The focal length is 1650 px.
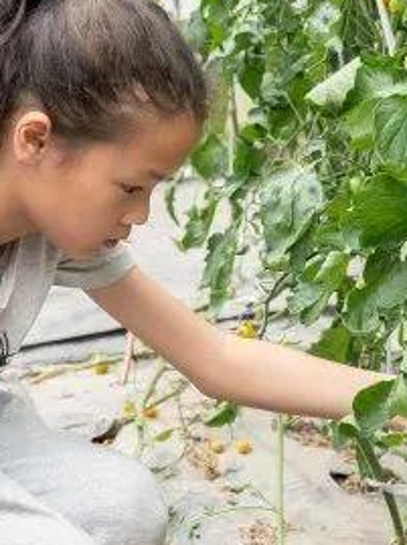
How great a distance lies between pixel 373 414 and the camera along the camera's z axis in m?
1.39

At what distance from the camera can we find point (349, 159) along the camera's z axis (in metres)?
1.95

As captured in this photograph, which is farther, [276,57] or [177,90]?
[276,57]

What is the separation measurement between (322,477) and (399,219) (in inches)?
50.8

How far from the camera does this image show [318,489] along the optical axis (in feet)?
8.23

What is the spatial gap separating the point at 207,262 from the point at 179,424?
2.18 feet

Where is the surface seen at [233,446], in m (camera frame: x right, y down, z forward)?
(0.05, 0.29, 2.70)

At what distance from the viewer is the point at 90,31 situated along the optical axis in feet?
5.01

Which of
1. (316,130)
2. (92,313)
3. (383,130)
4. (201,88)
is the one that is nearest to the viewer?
(383,130)

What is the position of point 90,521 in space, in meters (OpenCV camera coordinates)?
(-0.12, 0.26, 1.68)

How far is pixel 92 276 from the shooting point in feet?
5.93

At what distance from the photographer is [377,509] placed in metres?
2.45

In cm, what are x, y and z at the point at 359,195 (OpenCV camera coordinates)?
(12, -6, 131)

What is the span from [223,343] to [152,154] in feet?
1.21

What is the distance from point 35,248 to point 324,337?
395 millimetres

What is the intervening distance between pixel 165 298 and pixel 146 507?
251mm

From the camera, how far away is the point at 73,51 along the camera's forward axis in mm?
1517

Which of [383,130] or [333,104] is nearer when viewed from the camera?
[383,130]

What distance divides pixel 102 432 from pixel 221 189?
633mm

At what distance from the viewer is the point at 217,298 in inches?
86.2

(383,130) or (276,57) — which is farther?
(276,57)

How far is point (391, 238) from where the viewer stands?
134cm

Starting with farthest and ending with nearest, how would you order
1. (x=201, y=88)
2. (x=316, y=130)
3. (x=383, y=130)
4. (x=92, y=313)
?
(x=92, y=313), (x=316, y=130), (x=201, y=88), (x=383, y=130)
